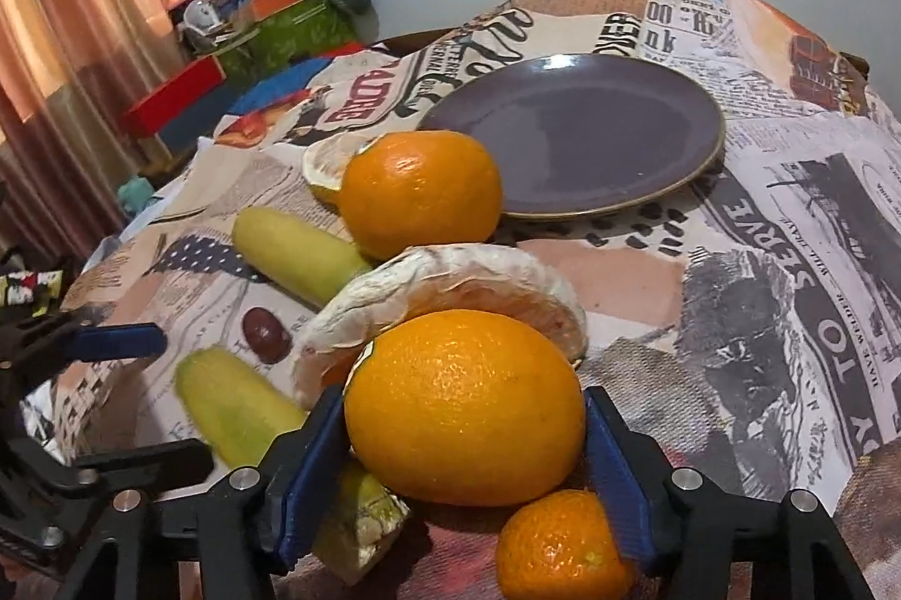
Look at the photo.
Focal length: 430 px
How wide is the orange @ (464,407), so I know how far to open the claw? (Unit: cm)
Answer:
A gripper closing on the orange @ (464,407) needs an opening of about 5.7 centimeters.
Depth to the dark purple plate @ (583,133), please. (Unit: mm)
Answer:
Seen from the camera, the dark purple plate @ (583,133) lies at a depth of 246 millimeters.
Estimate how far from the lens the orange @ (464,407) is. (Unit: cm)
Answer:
In camera coordinates, the orange @ (464,407) has a depth of 8.5 centimeters.
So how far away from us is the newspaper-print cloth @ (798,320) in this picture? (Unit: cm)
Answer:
The newspaper-print cloth @ (798,320) appears at a camera distance of 13.1 centimeters.
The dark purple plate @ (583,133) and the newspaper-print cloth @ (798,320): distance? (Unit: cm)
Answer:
The distance of the dark purple plate @ (583,133) from the newspaper-print cloth @ (798,320) is about 17.0 centimeters.
